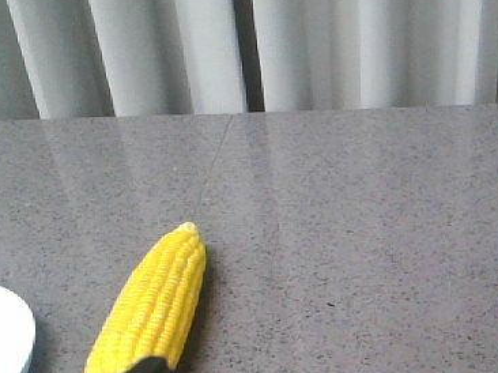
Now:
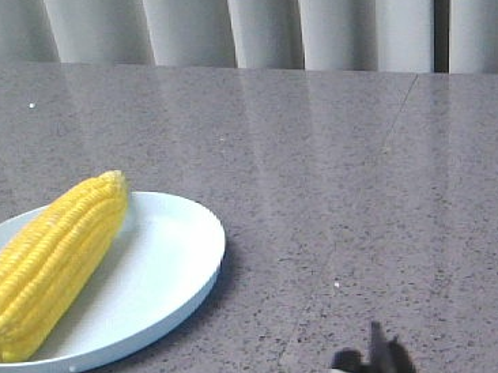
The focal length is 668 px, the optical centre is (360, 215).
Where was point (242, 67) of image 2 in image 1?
[45, 118]
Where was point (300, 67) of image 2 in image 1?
[109, 114]
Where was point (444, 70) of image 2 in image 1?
[259, 109]
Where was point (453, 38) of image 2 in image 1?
[263, 79]
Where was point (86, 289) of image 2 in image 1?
out of view
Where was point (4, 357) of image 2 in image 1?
out of view
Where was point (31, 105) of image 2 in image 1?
out of view
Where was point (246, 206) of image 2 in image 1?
[59, 279]
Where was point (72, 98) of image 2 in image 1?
out of view
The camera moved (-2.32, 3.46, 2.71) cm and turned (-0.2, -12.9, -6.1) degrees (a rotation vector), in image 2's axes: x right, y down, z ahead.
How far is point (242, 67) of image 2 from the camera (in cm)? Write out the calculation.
Same point in image 1: (45, 118)
Lens distortion: small
Without the rotation = (45, 118) rotated by (0.2, 12.9, 6.1) degrees = (224, 100)
Disparity in y = 100 - 67 = 33 px
Pixels from centre = 100 - 215 = -115 px
Depth = (focal length * move down - pixels from centre * move ahead) / disparity = (668 * 3.46 - (-115) * 2.71) / 33 = (2311.28 - (-311.65)) / 33 = 2622.93 / 33 = 79.5 cm
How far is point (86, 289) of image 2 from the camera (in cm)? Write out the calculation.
Same point in image 1: out of view, so can't triangulate
Depth by eye ~ 43.3 cm
